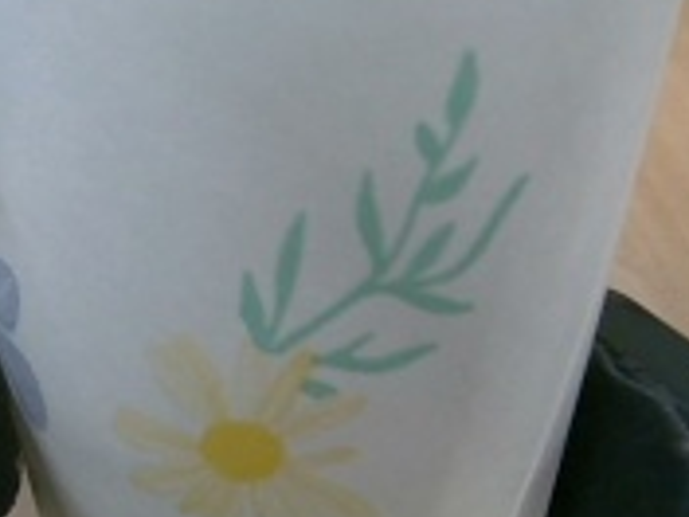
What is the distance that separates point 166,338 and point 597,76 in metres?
0.036

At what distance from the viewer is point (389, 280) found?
2.49 inches

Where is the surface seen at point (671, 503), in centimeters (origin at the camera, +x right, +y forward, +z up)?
(2.7, 7.6, -2.0)

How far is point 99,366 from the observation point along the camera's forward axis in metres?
0.067

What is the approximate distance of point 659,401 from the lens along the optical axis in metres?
0.077

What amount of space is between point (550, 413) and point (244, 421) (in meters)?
0.028

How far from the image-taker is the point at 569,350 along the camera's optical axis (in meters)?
0.077

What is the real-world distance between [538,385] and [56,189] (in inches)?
1.69

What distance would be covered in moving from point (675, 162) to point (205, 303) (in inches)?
10.04

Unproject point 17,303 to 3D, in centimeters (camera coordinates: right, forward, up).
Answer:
(-2.8, 6.8, -0.4)

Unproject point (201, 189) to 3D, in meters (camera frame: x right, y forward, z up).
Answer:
(-0.010, 0.058, 0.005)

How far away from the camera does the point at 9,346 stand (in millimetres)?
72

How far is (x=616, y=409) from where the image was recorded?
8.2cm

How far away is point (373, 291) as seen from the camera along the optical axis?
6.3 centimetres

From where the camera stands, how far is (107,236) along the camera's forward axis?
0.060 meters

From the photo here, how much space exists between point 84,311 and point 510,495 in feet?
0.141

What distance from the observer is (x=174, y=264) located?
6.1 cm
